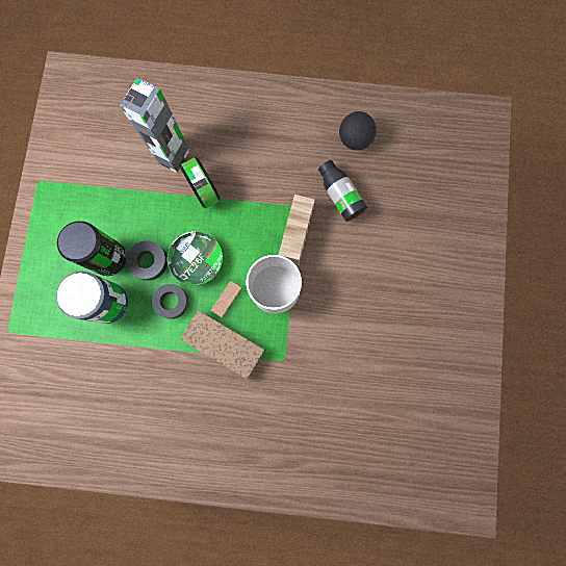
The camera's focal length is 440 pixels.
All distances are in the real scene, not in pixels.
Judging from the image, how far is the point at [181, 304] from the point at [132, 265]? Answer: 11 centimetres.
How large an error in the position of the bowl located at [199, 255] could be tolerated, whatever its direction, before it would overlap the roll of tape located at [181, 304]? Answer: 1 centimetre.
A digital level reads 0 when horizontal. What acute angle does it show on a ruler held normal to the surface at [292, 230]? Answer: 90°.
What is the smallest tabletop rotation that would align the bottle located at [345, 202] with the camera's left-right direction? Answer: 59°.
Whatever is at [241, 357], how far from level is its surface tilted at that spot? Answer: 0°.
